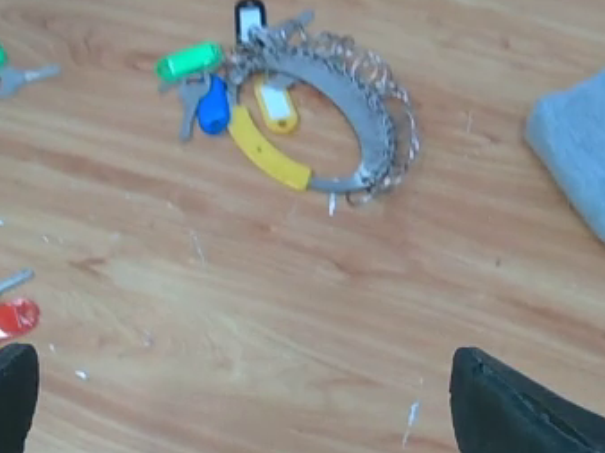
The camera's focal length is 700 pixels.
Trimming the picture from its right side, which would disappear sooner: the green key at pixel column 197, row 58 or the red-headed key at pixel column 8, row 321? Return JSON.
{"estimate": "the green key"}
Would moving the gripper rightward in the image take it from the blue key at pixel column 213, row 111 toward the red-headed key at pixel column 8, row 321? Return JSON.
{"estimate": "no"}
Reading the picture upward from its lower edge, which comes last, the red-headed key at pixel column 8, row 321 or the green key at pixel column 197, row 58? Return JSON.
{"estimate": "the green key"}
Should someone who says the green key at pixel column 197, row 58 appears right of the gripper in the wrist camera view be corrected? Return JSON.
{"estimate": "yes"}
